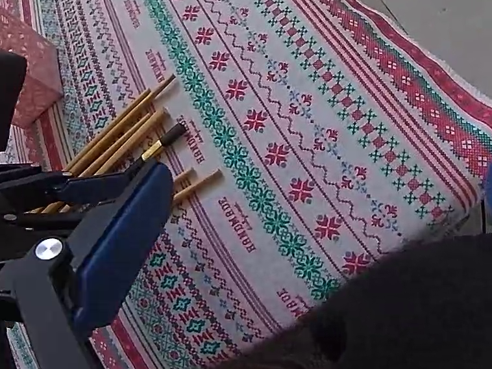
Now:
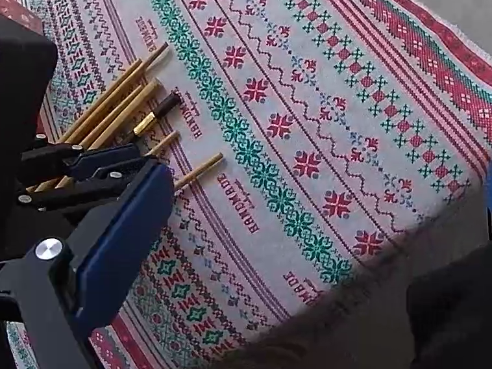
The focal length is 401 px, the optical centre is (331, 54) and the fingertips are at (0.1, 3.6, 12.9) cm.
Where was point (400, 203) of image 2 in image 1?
[386, 227]
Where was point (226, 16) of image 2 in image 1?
[229, 51]
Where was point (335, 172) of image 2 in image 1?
[326, 198]
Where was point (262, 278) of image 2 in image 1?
[257, 294]
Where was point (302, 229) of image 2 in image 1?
[295, 249]
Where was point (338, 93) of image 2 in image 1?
[331, 126]
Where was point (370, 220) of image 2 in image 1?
[358, 242]
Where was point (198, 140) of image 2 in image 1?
[200, 165]
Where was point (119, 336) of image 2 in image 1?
[122, 344]
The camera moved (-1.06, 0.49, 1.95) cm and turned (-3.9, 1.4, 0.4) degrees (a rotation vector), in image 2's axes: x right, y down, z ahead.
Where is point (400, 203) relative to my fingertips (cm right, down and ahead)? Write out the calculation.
Match in image 1: (386, 227)
Lens distortion: large, but it mostly cancels out here
Without the rotation = (386, 227) rotated by (3.9, -1.4, -0.4) degrees = (376, 195)
Disparity in x = 376 - 400 = -24 px
Pixels from centre = 376 - 331 = 45 px
Depth = (focal length · move right - pixels from centre · move ahead) / disparity = (401 · (-1.06) - 45 · 1.95) / (-24) = (-425.06 - 87.75) / (-24) = -512.81 / (-24) = 21.4 cm
Right of the camera ≈ 4.0 cm
Down from the camera ≈ 8.4 cm
Offset = (right, down, depth) - fingertips = (4.0, 8.4, 21.4) - (0.1, 3.6, 12.9) = (3.9, 4.8, 8.5) cm
Is that point where the fingertips would close? no
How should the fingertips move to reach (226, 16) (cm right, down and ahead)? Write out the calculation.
Match in image 1: (229, 51)
Lens distortion: small
Without the rotation = (229, 51) rotated by (3.9, -1.4, -0.4) degrees = (218, 24)
Disparity in x = 218 - 226 = -8 px, too small to triangulate
Estimated depth ≈ 27.2 cm
Right of the camera ≈ -7.3 cm
Down from the camera ≈ -2.6 cm
Offset = (right, down, depth) - fingertips = (-7.3, -2.6, 27.2) - (0.1, 3.6, 12.9) = (-7.4, -6.2, 14.3) cm
Is that point where the fingertips would close? no
